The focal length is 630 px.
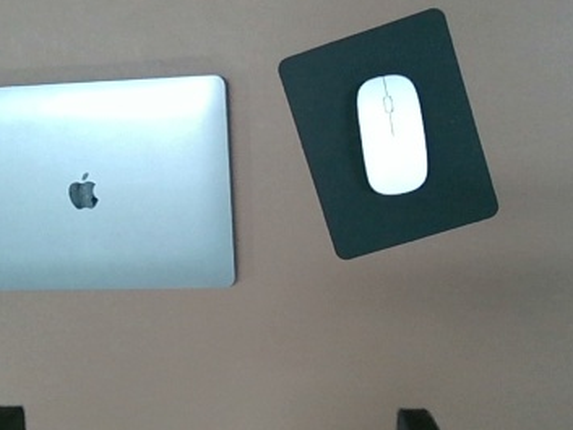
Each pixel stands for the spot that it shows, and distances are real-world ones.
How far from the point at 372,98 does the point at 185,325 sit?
0.984 ft

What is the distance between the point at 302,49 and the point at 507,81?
0.196m

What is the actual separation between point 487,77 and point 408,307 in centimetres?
23.9

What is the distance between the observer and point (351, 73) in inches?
23.95

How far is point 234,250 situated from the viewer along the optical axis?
635 millimetres

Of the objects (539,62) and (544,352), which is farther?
(544,352)

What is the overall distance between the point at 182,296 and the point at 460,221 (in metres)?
0.291

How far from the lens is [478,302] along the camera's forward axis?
644mm

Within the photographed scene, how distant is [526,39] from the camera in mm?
598

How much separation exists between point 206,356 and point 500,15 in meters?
0.446

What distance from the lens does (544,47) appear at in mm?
599

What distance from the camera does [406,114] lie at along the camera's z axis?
58.3 centimetres

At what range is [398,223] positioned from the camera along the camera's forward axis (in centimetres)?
63.2

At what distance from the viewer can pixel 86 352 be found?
669 mm

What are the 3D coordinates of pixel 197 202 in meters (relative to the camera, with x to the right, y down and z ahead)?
(-0.090, -0.013, 0.625)

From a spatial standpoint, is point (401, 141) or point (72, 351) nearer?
point (401, 141)

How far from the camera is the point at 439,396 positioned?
662 mm

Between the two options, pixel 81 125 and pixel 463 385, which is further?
pixel 463 385

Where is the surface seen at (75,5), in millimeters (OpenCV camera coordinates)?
(-209, -207, 606)

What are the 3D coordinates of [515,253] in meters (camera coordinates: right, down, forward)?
(0.225, 0.038, 0.634)

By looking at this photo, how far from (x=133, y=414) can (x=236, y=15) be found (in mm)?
434
